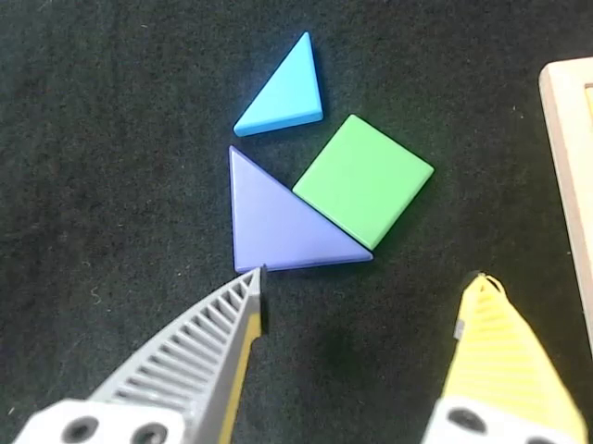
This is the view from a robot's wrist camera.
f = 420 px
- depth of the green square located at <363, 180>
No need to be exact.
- approx. 6 in
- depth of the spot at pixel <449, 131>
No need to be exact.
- approx. 6 in
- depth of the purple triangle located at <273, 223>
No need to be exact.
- approx. 6 in
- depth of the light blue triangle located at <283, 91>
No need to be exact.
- approx. 6 in
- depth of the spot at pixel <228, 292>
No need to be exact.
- approx. 4 in
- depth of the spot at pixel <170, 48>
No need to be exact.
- approx. 7 in
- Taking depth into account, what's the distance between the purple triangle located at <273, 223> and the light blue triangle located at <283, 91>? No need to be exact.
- approx. 2 in
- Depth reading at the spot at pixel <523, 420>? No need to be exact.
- approx. 3 in
